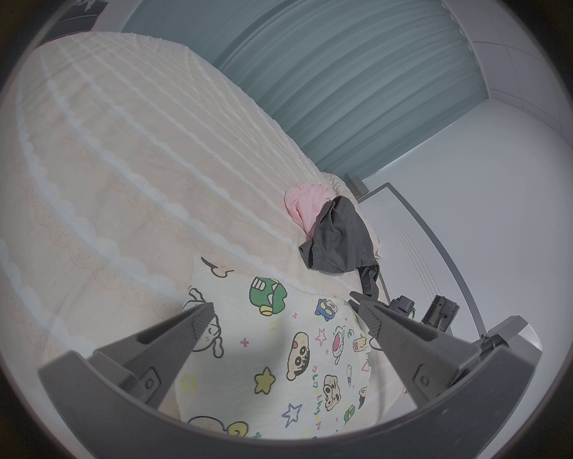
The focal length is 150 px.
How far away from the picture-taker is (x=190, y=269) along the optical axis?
137mm

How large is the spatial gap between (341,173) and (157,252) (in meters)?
1.777

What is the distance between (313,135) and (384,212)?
91.8 cm

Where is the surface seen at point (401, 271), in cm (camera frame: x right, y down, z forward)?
(71.0, 25.7, 79.6)

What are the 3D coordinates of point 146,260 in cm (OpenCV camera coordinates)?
(-12.2, 2.7, 10.5)

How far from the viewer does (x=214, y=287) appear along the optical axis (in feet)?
0.405

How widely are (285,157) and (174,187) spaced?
1.721 feet

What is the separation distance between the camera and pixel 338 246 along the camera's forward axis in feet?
1.198

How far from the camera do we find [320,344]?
17.2 cm

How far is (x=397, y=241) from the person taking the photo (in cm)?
92.2

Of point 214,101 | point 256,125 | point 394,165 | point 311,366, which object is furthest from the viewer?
point 394,165

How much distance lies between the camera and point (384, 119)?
3.624ft

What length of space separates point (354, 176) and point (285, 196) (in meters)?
1.499

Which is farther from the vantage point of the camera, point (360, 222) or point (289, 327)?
point (360, 222)

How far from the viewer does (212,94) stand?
1.292 feet

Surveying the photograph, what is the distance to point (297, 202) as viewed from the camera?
0.365m

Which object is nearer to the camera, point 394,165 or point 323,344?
point 323,344

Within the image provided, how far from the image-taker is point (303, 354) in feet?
0.473

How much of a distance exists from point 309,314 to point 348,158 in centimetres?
164.9

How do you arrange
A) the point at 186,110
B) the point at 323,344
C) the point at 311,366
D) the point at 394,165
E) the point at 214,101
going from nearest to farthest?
the point at 311,366 → the point at 323,344 → the point at 186,110 → the point at 214,101 → the point at 394,165

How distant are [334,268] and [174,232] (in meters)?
0.317

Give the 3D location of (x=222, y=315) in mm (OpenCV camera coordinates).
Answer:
(-52, 70, 111)

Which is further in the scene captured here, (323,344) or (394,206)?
(394,206)
